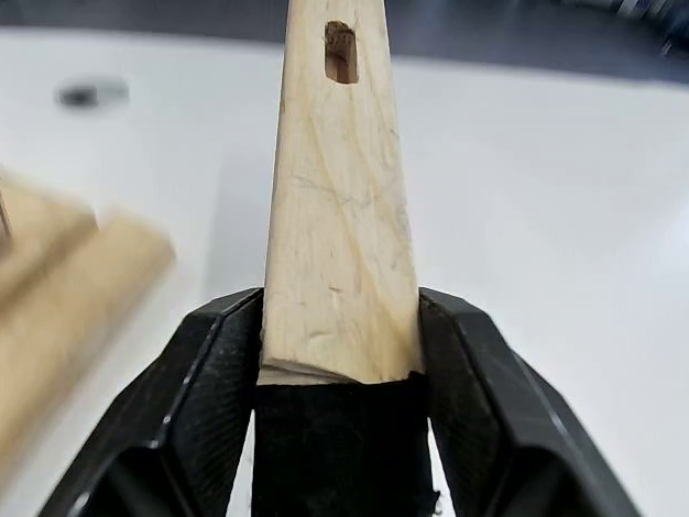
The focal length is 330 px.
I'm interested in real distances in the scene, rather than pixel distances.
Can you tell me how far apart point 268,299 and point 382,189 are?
0.047 metres

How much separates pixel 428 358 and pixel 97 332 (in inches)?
5.72

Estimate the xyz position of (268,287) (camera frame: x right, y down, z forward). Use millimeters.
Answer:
(-19, 7, 81)

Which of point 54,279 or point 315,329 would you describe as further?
point 54,279

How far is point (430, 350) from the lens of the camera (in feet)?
0.253

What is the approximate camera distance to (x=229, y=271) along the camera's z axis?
0.189 m

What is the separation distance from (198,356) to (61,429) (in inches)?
4.77

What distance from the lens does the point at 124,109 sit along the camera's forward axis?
0.271m

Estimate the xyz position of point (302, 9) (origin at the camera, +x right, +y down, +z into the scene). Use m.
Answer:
(-0.015, -0.088, 0.123)

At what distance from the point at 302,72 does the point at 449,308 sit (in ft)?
0.291

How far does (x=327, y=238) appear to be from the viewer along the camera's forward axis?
8.9 centimetres

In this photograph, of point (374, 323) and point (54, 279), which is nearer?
point (374, 323)

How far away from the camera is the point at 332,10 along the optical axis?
0.126 metres

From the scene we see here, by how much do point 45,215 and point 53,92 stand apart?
178 millimetres

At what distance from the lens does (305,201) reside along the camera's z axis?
93 millimetres

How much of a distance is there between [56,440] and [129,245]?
8.9cm

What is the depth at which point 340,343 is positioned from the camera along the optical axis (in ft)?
0.252

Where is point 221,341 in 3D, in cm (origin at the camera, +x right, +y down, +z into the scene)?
(-2.5, 1.7, 6.7)

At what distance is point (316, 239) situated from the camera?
0.089m

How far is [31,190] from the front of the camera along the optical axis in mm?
178

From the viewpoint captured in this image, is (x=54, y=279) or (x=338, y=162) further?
(x=54, y=279)
